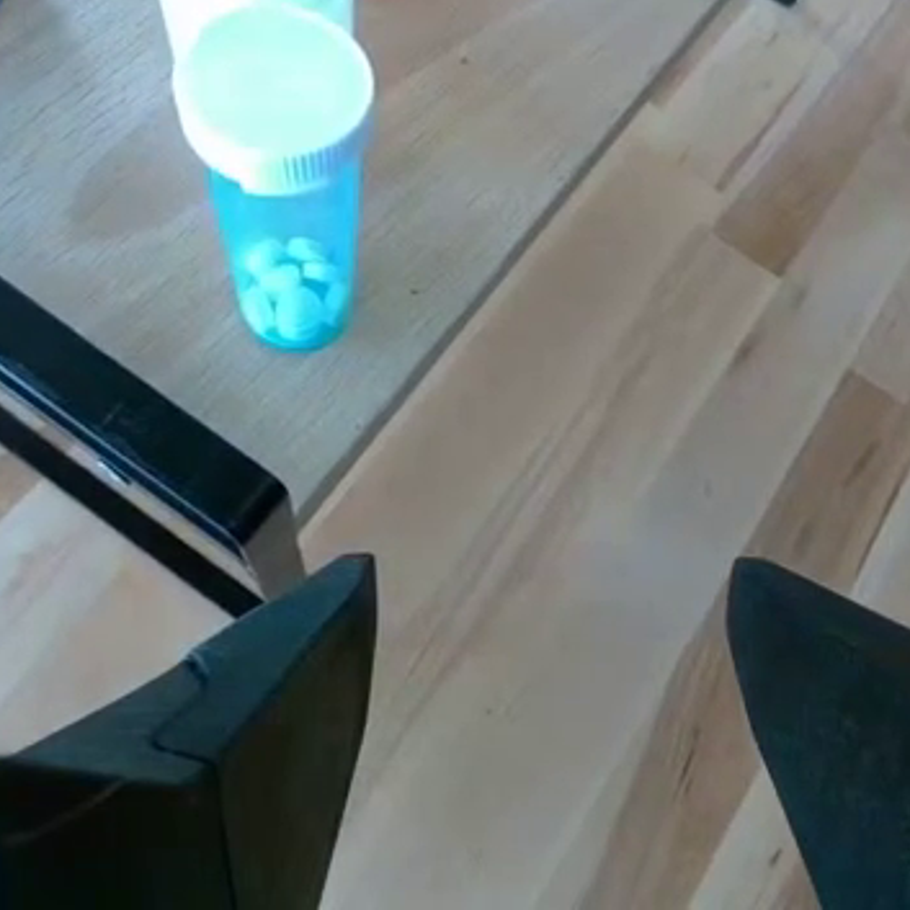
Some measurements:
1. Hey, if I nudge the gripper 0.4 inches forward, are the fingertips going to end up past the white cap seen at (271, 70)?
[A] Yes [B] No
[B] No
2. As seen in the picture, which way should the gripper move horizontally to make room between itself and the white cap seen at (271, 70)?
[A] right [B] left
[A] right
